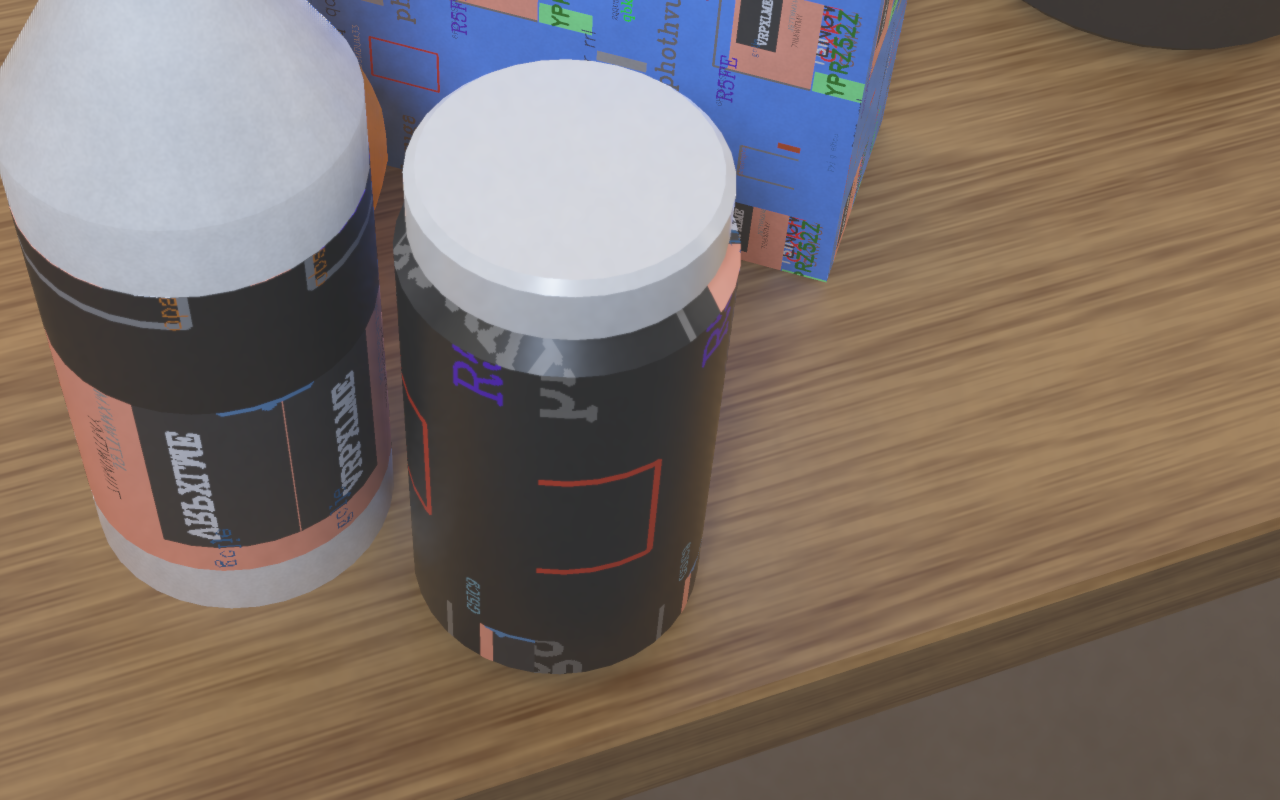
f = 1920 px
Q: What is the Euclidean distance between the surface at (1238, 180) and the jar @ (563, 357)?
A: 26.7 centimetres.
Q: Quick one: depth of the jar @ (563, 357)?
A: 33.1 centimetres.
Q: Looking at this photo, is the surface at (56, 406) or the surface at (155, 73) farther from where the picture was taken?
A: The surface at (56, 406).
Q: Which is nearer to the camera, would you say: the surface at (486, 361) or the surface at (372, 497)?
A: The surface at (486, 361).
